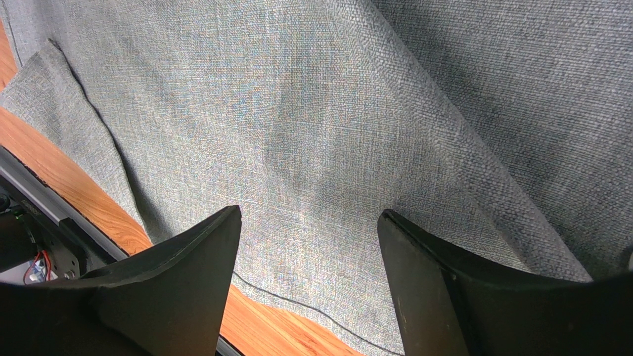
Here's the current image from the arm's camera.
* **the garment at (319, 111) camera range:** 152 millimetres
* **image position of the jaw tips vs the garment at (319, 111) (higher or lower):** lower
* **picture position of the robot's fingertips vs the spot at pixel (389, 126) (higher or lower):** lower
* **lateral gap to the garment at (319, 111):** 4 millimetres right
